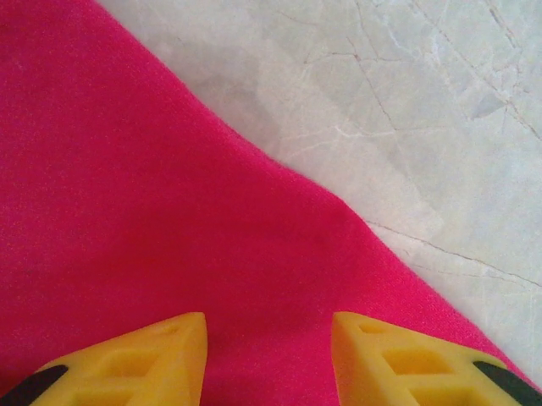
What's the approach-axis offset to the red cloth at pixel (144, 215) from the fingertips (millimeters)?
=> 8mm
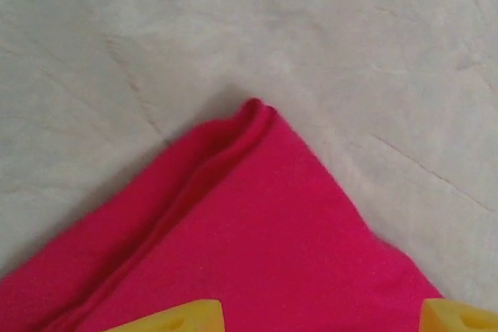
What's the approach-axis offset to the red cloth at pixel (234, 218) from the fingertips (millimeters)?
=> 62mm
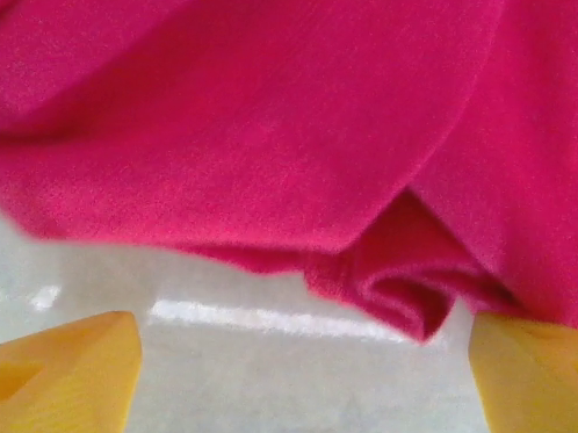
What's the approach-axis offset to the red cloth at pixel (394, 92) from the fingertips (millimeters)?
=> 10mm
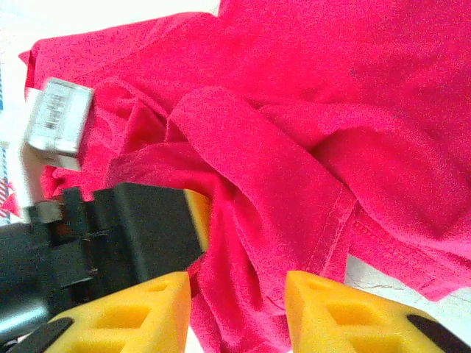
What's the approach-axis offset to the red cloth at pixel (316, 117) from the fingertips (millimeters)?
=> 88mm
